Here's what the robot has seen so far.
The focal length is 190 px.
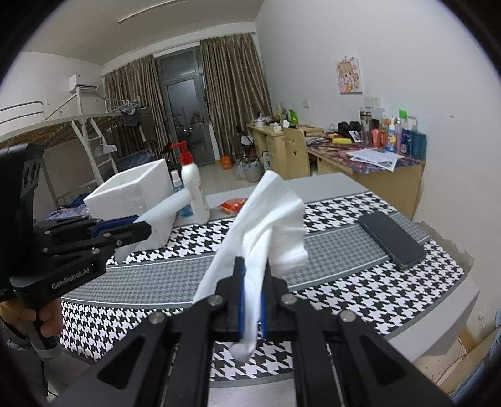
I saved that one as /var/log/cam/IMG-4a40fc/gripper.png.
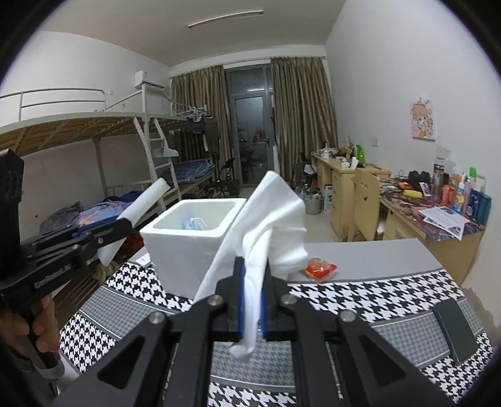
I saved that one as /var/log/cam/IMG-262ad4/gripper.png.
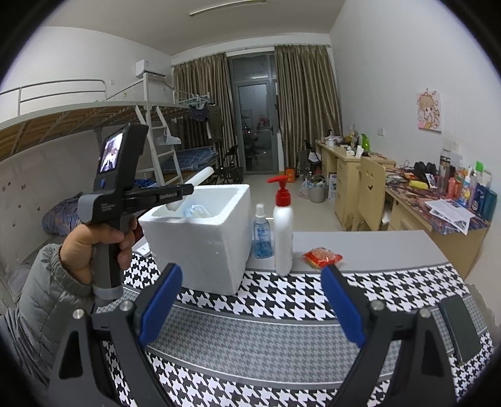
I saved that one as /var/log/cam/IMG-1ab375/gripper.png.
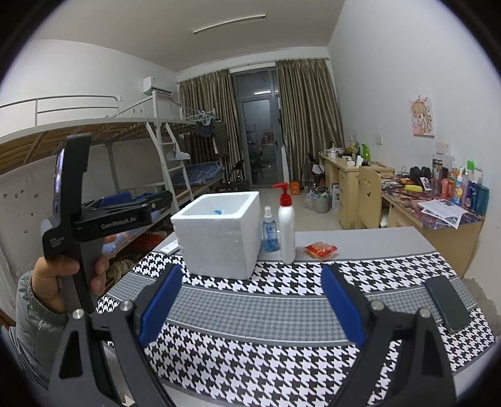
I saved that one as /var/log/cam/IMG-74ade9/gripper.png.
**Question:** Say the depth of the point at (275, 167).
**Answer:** 4.00 m.

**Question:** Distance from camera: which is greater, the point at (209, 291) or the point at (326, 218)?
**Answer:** The point at (326, 218).

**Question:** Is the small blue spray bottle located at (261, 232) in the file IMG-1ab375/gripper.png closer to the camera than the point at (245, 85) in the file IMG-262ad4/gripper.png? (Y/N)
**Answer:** Y.

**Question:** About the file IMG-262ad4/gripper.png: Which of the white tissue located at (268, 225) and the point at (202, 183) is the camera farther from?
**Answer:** The point at (202, 183).

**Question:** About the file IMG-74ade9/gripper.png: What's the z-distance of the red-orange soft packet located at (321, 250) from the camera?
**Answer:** 0.46 m.

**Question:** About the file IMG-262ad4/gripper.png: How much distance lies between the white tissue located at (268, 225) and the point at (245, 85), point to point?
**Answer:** 4.19 m.

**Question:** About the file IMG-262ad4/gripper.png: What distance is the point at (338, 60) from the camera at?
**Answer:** 2.21 m.

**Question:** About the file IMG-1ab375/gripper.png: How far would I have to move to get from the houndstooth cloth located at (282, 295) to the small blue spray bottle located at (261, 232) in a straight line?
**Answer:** 0.14 m.

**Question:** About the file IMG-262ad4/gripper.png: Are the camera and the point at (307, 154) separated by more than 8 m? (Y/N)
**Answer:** N.

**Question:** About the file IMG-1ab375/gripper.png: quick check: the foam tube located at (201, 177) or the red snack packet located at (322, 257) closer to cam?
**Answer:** The foam tube.

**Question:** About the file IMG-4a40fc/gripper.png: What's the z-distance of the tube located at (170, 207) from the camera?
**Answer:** 0.18 m.

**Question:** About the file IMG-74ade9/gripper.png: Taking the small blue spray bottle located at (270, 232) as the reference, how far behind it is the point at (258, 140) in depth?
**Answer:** 3.36 m.

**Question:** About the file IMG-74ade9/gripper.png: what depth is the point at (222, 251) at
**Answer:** 0.41 m.

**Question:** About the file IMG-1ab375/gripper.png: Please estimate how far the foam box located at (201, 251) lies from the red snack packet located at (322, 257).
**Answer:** 0.25 m.

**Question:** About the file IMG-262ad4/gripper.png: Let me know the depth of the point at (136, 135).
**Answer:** 2.66 m.

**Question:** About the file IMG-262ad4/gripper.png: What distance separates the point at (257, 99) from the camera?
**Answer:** 3.45 m.

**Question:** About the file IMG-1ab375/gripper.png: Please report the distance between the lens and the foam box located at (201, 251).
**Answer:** 0.30 m.

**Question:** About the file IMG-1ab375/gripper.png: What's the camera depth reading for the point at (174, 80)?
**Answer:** 3.24 m.

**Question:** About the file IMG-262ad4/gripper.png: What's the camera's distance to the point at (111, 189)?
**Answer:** 2.16 m.

